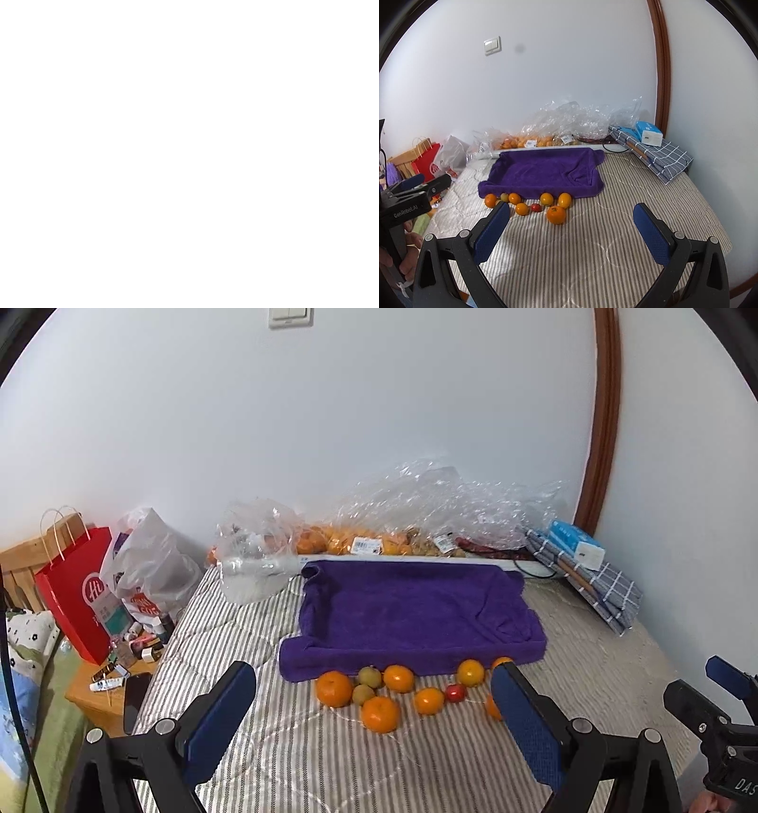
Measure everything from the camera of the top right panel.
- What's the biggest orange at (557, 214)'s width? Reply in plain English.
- Measured across, the biggest orange at (557, 214) comes to 4.5 centimeters.
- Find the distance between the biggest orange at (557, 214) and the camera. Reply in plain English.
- From the viewpoint of this photo, the biggest orange at (557, 214) is 30.3 centimeters away.
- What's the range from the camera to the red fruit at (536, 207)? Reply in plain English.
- The estimated depth of the red fruit at (536, 207) from the camera is 33.9 centimeters.
